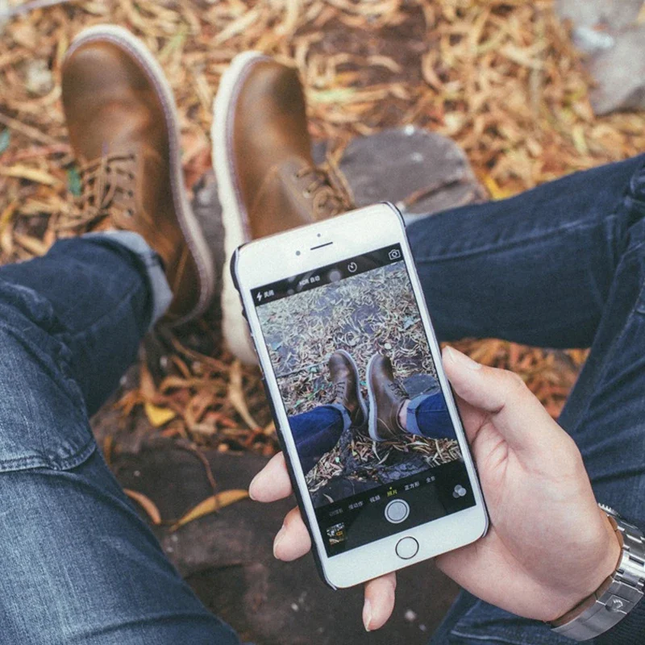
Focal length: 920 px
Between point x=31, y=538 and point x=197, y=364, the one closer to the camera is point x=31, y=538.
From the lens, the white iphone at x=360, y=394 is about 397 mm away.
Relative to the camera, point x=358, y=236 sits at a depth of 399 mm.
